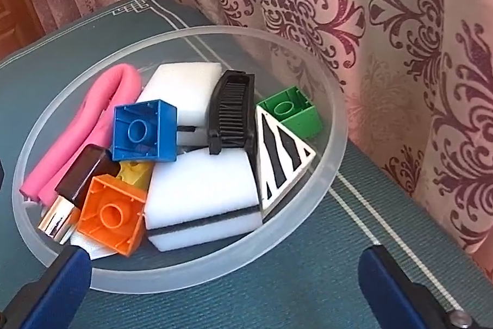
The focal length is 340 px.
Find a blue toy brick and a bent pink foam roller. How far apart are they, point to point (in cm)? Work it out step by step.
Blue toy brick: pixel (144, 129), depth ≈ 18.0 cm
Bent pink foam roller: pixel (120, 85), depth ≈ 21.0 cm
Difference in the image plane ≈ 4.0 cm
Depth difference = 21.0 − 18.0 = 3.0 cm
Total distance = √(difference in the image plane² + depth difference²) = √(4.0² + 3.0²) = 5.0 cm
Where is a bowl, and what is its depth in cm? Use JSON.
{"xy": [280, 65], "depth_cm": 25.2}
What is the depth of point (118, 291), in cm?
13.4
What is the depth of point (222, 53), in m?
0.280
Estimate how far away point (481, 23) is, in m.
0.085
